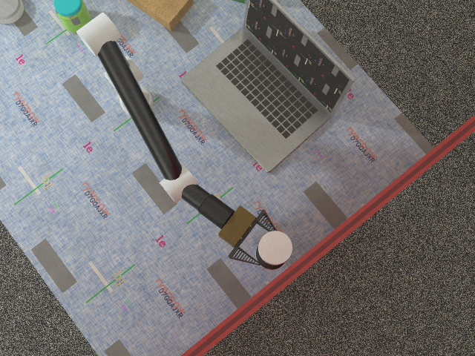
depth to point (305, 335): 7.1ft
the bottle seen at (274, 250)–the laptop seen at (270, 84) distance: 1.6ft
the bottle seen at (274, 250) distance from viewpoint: 3.9ft
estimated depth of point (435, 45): 8.0ft
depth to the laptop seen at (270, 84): 4.9ft
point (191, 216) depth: 4.7ft
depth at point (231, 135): 4.9ft
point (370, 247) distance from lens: 7.4ft
